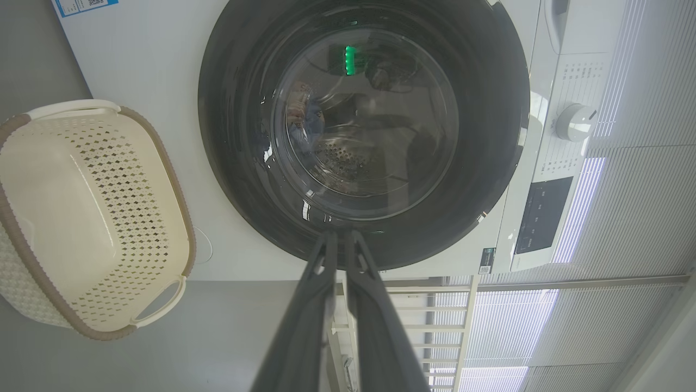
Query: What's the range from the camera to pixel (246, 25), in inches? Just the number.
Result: 13.2
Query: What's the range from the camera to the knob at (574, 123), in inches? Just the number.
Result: 15.2
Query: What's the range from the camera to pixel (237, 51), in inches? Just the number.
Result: 13.8
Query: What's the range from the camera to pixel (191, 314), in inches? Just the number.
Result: 26.5
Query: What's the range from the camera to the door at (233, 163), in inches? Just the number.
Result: 16.7
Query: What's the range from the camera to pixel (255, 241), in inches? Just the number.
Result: 21.2
